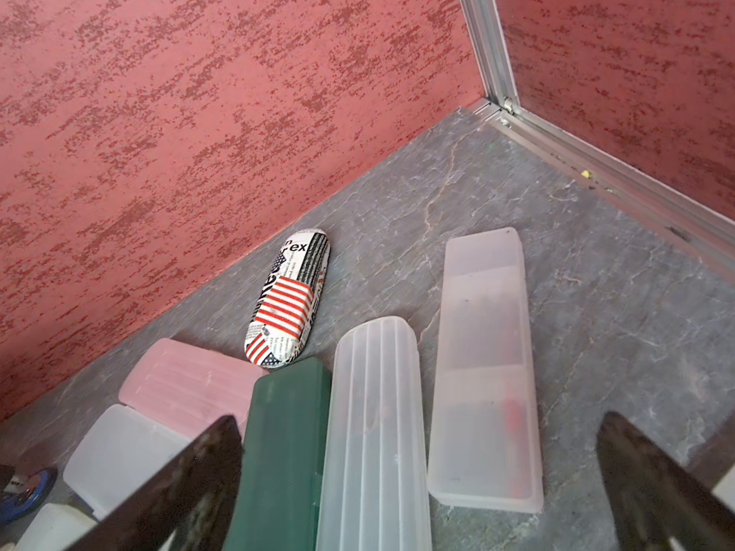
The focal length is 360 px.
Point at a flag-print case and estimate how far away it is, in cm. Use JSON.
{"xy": [287, 301], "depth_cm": 37.9}
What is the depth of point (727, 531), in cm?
6.0
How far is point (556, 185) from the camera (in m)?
0.37
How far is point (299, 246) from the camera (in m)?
0.43
